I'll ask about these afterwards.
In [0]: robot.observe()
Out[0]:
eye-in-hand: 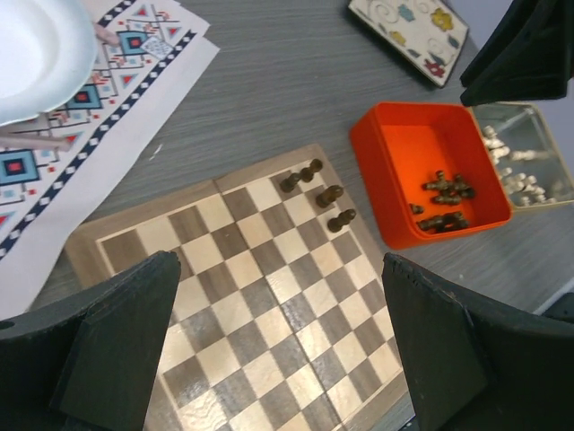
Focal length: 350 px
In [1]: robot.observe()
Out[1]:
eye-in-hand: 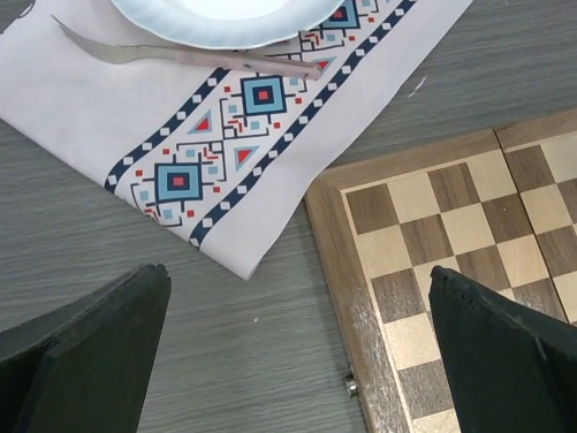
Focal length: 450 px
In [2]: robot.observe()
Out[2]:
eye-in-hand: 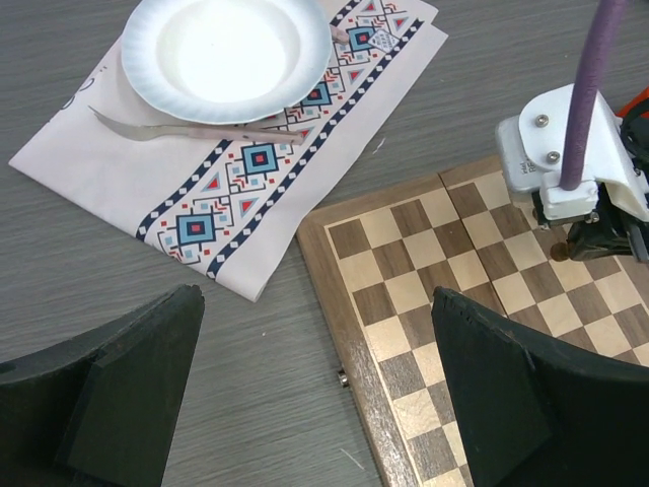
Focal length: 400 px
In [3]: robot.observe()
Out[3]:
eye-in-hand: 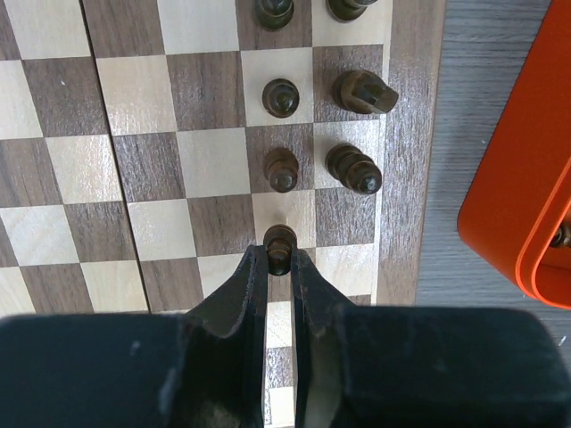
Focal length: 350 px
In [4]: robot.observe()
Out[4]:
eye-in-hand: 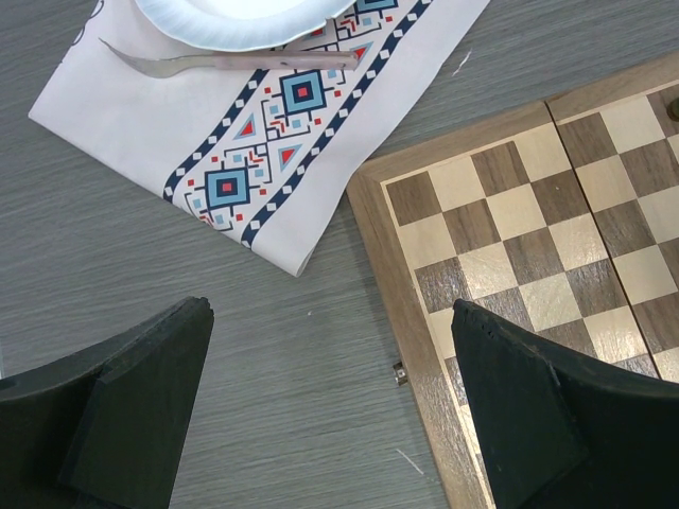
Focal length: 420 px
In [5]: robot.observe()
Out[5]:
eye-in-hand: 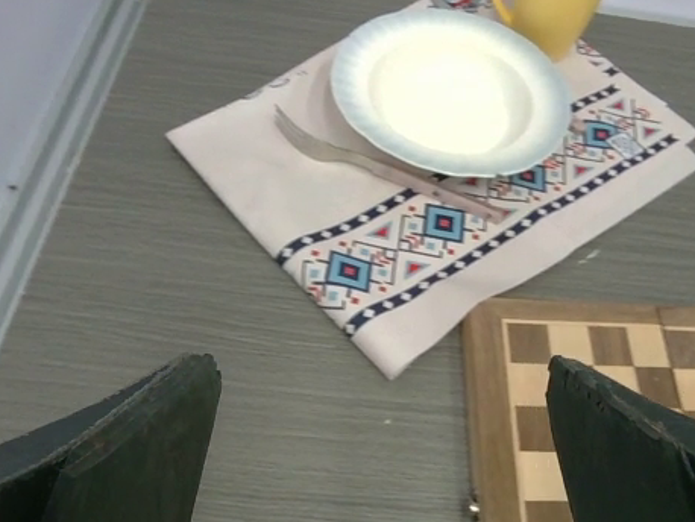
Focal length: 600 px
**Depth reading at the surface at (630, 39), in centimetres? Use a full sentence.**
The surface at (630, 39) appears at a camera distance of 62.6 centimeters.

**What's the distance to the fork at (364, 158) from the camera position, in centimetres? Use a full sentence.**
The distance between the lens and the fork at (364, 158) is 49.8 centimeters.

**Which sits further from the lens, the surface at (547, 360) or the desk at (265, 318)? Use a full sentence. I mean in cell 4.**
Of the desk at (265, 318) and the surface at (547, 360), the camera is farther from the desk at (265, 318).

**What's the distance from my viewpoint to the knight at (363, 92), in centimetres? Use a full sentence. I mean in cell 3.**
The knight at (363, 92) has a depth from the camera of 11.7 centimeters.

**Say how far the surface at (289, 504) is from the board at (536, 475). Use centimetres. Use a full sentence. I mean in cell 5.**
The actual distance between the surface at (289, 504) and the board at (536, 475) is close to 15.6 centimeters.

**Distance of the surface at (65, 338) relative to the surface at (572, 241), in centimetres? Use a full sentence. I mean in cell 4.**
The direct distance between the surface at (572, 241) and the surface at (65, 338) works out to 38.7 centimeters.

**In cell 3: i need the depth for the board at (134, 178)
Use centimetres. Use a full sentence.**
Along the camera's viewing axis, the board at (134, 178) is 15.7 centimeters out.

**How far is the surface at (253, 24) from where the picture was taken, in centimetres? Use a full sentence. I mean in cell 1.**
Looking through the camera, the surface at (253, 24) is about 33.4 centimeters away.

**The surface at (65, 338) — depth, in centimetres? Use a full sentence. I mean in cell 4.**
Measured from the camera, the surface at (65, 338) is 33.8 centimeters away.

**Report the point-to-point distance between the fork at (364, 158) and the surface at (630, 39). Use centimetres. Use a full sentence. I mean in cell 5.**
The straight-line distance between the fork at (364, 158) and the surface at (630, 39) is 34.9 centimeters.

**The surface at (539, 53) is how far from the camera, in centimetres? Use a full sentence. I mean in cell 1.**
The surface at (539, 53) sits 36.0 centimeters from the camera.

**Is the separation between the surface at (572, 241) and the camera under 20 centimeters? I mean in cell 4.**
no

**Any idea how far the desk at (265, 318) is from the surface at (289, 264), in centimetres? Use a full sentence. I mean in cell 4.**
The surface at (289, 264) lies at a distance from the desk at (265, 318) of about 4.8 centimeters.

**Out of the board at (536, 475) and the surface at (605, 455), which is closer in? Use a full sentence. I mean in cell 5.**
When the board at (536, 475) and the surface at (605, 455) are compared by distance to the camera, the closer is the surface at (605, 455).

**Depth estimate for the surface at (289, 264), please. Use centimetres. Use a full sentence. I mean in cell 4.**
The surface at (289, 264) appears at a camera distance of 29.8 centimeters.

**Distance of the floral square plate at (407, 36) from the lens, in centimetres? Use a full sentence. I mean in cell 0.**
Looking through the camera, the floral square plate at (407, 36) is about 60.1 centimeters away.

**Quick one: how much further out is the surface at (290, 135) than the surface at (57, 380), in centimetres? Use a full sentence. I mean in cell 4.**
The surface at (290, 135) sits deeper in the scene than the surface at (57, 380), by 24.6 centimeters.

